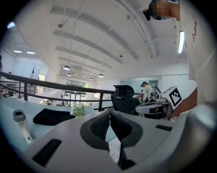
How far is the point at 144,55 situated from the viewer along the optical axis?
9.252 feet

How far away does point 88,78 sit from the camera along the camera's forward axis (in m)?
6.450

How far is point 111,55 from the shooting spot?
3.722 meters

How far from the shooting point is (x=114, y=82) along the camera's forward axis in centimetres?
484.8

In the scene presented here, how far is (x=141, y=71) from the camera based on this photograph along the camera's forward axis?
3215 mm

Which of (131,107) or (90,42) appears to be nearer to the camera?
(131,107)

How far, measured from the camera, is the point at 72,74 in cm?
516.6

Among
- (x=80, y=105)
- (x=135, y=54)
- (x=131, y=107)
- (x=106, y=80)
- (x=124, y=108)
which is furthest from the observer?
(x=106, y=80)

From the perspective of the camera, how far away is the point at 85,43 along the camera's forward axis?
2.440 meters

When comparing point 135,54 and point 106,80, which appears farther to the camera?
point 106,80

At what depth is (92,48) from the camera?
9.979 ft

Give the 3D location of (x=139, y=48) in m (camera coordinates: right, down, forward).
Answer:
(1.806, -2.229, 2.381)

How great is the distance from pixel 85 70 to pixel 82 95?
11.257ft

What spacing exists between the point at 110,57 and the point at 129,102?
408.2 cm

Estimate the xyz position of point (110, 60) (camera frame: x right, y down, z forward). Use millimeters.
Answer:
(106, -2228, 4258)

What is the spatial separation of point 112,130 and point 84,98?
7.377 m

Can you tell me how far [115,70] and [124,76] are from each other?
129.1 cm

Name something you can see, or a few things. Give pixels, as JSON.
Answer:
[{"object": "strip", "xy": [115, 148]}, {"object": "dryer", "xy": [21, 122]}]
